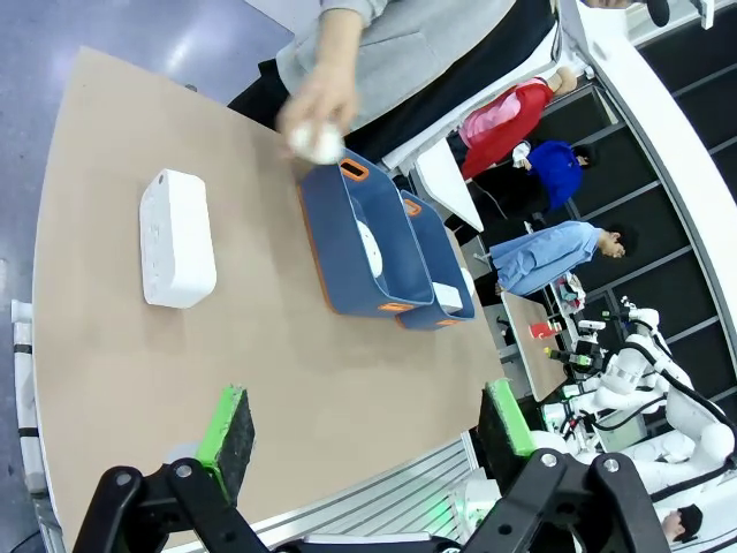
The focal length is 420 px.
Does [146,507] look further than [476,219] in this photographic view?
No

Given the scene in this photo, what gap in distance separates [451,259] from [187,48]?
189.3 cm

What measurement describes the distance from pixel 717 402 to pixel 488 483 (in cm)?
430.0

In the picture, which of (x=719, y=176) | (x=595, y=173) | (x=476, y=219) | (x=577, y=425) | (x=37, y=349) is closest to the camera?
(x=37, y=349)

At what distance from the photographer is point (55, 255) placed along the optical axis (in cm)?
31.1

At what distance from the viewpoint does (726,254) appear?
324.1 centimetres

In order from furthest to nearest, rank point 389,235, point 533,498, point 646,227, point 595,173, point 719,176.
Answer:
point 595,173, point 646,227, point 719,176, point 389,235, point 533,498

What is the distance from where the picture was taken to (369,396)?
2.046 feet

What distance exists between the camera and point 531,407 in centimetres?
203.6

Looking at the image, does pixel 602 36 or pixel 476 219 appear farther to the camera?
pixel 602 36

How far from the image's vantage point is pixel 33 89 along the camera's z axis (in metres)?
1.059

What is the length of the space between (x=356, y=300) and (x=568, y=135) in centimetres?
534.2

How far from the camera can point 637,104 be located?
394.6 centimetres

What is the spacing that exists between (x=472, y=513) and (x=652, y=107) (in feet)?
16.421

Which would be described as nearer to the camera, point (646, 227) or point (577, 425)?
point (577, 425)

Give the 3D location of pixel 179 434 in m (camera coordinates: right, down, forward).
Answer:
(-0.181, 0.146, 0.355)

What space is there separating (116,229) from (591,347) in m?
1.106

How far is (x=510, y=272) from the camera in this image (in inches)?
98.10

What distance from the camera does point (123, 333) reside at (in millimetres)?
349

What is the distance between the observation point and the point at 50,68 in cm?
113.0

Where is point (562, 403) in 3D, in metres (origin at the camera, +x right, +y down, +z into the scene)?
(1.094, 0.680, 2.106)

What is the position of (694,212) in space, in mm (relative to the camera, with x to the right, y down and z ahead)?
(3556, -761, 3505)

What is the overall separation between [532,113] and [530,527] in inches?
108.24
